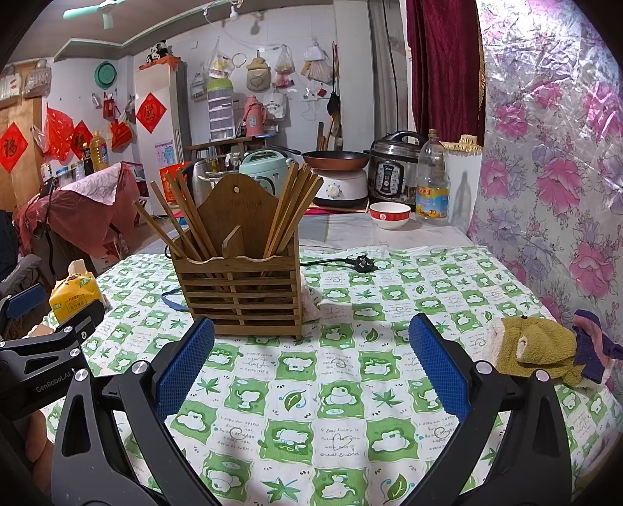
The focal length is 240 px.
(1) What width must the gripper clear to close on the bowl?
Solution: 109 millimeters.
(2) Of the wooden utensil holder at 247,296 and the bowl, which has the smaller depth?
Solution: The wooden utensil holder.
